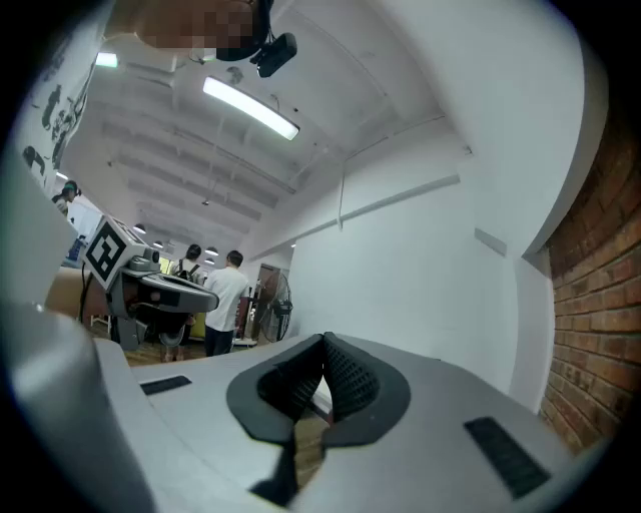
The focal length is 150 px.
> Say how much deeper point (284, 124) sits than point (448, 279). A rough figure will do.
2 ft.
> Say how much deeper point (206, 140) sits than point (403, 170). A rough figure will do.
2 ft.
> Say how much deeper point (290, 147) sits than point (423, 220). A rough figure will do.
4 ft.
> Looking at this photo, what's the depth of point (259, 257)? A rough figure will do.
13 ft.
